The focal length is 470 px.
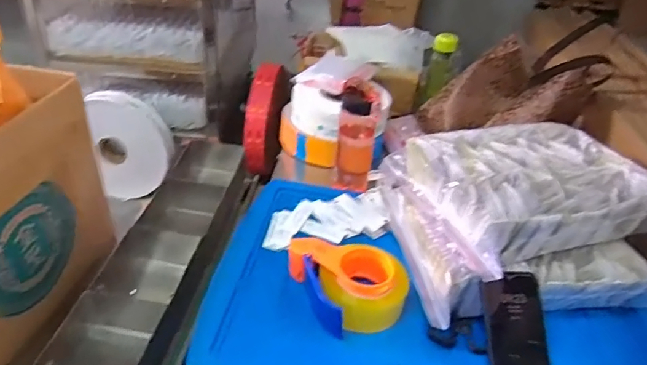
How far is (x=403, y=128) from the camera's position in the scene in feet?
3.738

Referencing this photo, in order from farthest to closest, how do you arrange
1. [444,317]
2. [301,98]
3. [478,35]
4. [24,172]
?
[478,35], [301,98], [24,172], [444,317]

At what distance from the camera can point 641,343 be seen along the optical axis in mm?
683

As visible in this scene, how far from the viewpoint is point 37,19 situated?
4.501ft

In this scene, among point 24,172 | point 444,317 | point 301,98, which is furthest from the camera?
point 301,98

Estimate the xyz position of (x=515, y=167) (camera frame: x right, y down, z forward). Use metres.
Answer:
(0.268, -0.021, 0.677)

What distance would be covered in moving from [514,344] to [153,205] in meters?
0.679

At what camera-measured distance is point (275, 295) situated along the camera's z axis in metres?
0.708

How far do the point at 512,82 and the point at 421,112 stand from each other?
203mm

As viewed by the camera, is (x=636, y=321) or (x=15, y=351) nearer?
(x=636, y=321)

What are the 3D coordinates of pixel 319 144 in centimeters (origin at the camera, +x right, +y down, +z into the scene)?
(-1.0, -8.1, 100.3)

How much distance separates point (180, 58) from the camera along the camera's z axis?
1.419 meters

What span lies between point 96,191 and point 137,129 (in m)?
0.502

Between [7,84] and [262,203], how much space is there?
0.491m

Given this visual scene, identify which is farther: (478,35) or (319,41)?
(478,35)

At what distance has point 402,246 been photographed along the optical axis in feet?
2.483

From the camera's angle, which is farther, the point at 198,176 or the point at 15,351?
the point at 198,176

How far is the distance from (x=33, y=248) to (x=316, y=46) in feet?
3.038

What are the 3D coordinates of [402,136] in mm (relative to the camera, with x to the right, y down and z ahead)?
(186, -110, 1127)

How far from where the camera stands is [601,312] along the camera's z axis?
0.717 metres

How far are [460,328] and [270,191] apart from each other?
41.4 centimetres

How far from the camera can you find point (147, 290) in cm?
84.7

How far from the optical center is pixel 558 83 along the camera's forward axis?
3.023ft
